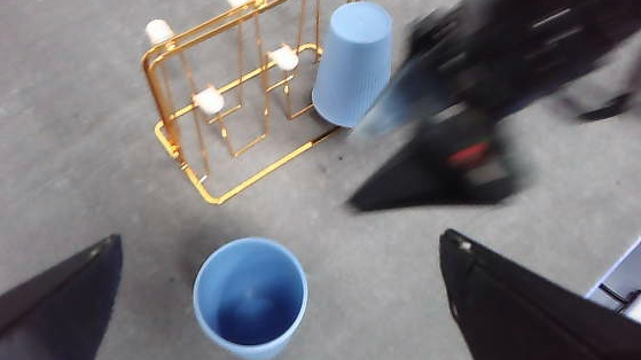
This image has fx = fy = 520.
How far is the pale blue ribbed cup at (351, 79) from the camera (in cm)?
53.2
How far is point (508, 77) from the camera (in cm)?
25.9
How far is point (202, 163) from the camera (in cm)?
57.6
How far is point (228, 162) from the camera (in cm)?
57.6
